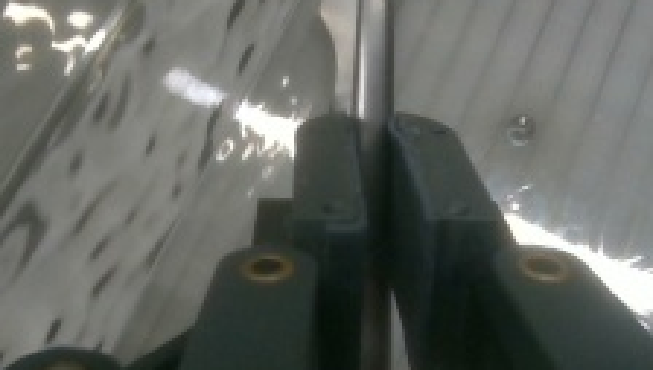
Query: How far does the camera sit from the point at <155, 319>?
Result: 17.2 centimeters
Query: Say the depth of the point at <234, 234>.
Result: 17.5 centimeters
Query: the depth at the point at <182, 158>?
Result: 15.9 centimeters
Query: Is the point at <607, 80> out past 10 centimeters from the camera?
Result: Yes
